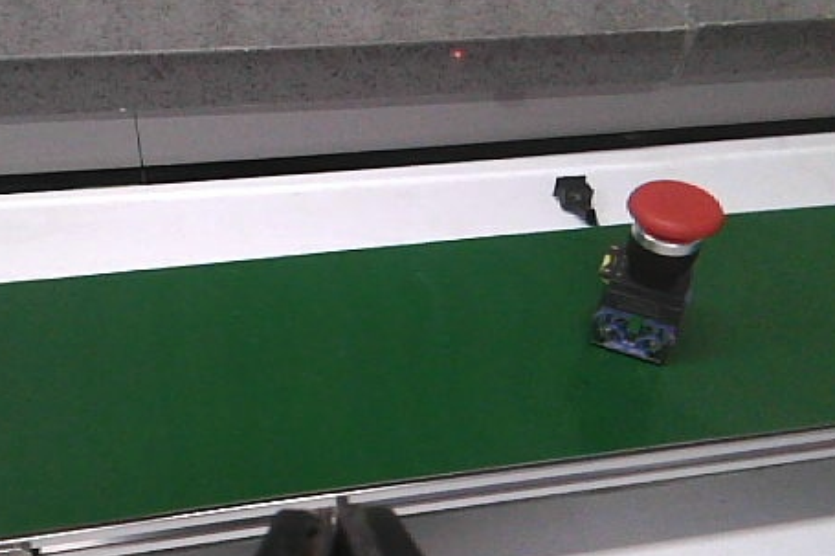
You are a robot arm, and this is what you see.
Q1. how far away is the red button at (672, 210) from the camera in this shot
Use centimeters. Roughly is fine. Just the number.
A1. 37

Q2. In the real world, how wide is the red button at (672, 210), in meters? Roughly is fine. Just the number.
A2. 0.04

